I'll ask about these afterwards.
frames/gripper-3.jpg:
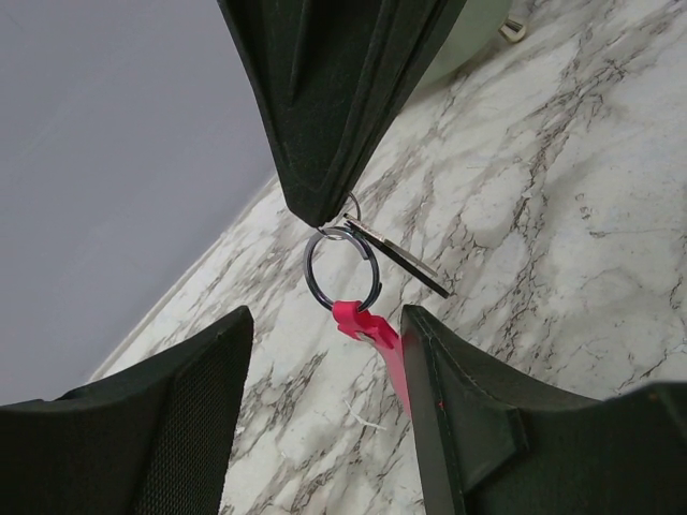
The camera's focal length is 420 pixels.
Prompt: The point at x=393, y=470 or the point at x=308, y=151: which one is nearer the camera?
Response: It looks like the point at x=308, y=151 is nearer.

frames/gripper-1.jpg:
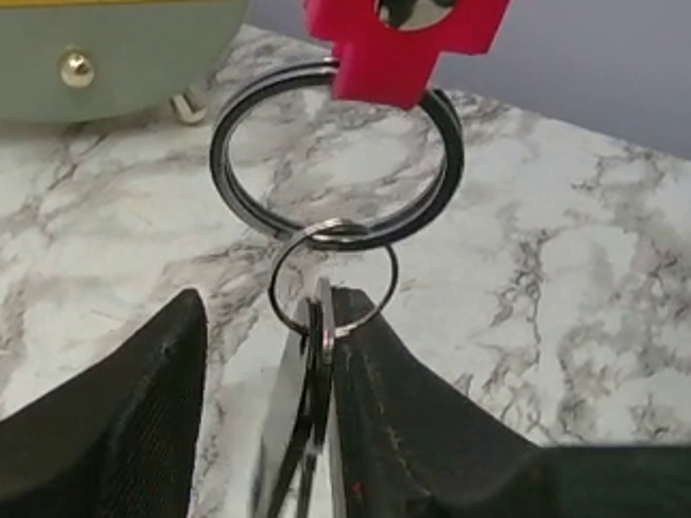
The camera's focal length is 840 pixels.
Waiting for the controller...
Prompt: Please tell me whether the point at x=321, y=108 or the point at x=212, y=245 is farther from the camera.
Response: That would be the point at x=321, y=108.

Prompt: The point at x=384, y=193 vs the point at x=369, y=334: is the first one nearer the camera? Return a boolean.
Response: false

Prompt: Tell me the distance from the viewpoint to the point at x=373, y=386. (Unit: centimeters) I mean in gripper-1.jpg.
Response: It's about 10 cm away.

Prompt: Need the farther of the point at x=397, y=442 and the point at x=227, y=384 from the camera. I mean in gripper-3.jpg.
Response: The point at x=397, y=442 sits farther back.

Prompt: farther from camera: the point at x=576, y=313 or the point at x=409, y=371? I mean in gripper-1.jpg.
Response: The point at x=576, y=313 is more distant.

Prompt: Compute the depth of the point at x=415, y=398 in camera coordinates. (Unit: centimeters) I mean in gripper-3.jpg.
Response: It's roughly 12 cm from the lens.

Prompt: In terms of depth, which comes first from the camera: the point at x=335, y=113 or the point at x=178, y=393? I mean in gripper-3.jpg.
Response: Pretty sure it's the point at x=178, y=393.

